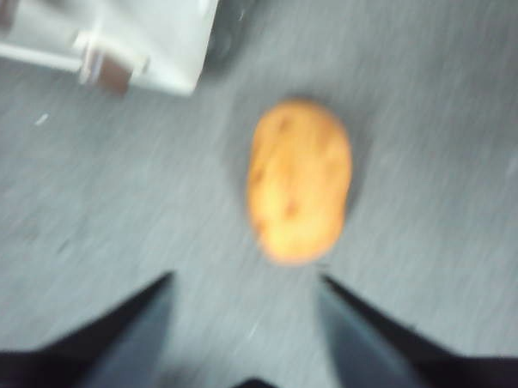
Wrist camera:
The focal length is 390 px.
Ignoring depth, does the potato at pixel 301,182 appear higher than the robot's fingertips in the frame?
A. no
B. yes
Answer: B
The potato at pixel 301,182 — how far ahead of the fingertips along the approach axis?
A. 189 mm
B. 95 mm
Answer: B
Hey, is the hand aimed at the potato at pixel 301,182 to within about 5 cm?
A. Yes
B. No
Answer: A
